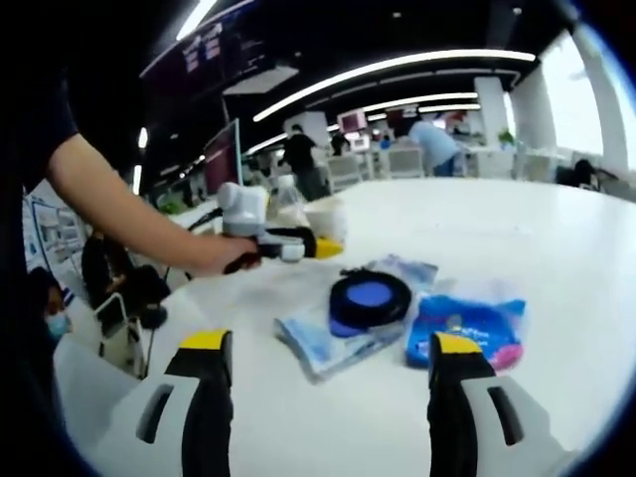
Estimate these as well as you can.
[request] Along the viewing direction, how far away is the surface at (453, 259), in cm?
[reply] 31.2 cm
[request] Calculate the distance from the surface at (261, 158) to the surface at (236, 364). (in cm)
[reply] 473.1 cm
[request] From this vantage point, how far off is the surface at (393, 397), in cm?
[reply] 14.8 cm
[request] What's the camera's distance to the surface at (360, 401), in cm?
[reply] 15.3 cm
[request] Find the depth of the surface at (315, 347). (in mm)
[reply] 214 mm
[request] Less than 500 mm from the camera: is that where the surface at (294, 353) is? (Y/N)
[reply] Y
